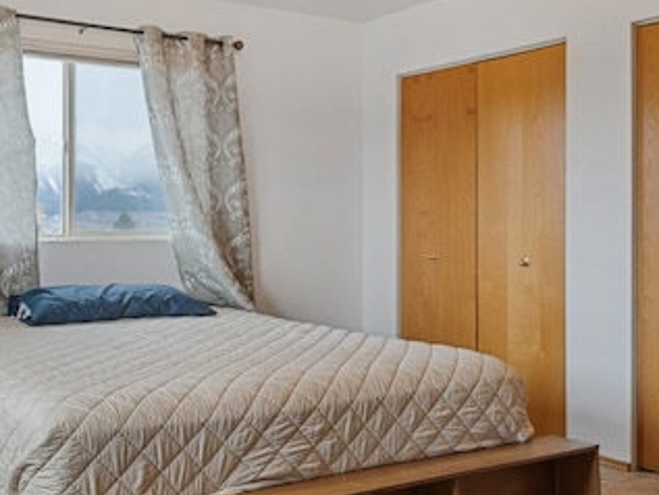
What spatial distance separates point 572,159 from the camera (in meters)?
3.91

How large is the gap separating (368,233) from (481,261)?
0.88 metres

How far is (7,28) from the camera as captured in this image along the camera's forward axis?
353cm

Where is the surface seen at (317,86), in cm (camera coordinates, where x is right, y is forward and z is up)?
(-8, 483, 98)

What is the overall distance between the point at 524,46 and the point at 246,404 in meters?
2.71

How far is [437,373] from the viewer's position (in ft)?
8.50

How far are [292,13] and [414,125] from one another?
38.6 inches

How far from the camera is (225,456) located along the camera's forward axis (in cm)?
209

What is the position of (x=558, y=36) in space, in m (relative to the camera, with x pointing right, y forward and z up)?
(1.07, 3.95, 1.01)

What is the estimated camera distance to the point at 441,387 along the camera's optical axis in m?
2.55

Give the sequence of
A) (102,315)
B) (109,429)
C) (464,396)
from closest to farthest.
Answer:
(109,429) < (464,396) < (102,315)

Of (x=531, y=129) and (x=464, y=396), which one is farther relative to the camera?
(x=531, y=129)

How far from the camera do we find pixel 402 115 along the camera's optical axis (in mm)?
4844

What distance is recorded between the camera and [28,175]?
3.58m

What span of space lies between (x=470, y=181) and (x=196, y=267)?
5.09 ft

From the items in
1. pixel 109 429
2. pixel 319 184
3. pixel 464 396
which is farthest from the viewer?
pixel 319 184

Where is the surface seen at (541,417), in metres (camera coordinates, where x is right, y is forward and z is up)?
(1.02, 4.11, -0.83)

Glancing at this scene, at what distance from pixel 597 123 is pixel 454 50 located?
0.99 metres

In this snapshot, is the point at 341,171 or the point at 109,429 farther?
the point at 341,171

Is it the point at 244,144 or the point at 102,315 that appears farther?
the point at 244,144

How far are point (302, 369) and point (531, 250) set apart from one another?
79.6 inches

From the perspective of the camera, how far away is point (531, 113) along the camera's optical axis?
13.5 feet

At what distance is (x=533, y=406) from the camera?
417cm
